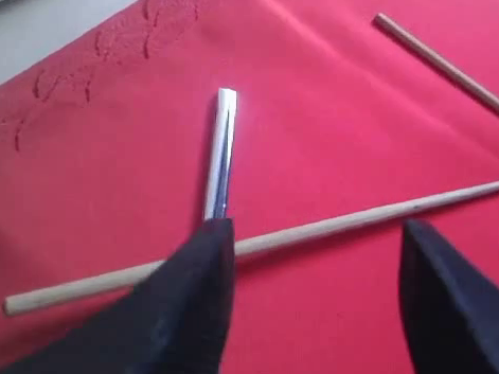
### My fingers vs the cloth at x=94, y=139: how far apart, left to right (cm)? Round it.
Should be 10 centimeters left.

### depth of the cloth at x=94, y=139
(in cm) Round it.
Looks like 23 centimeters.

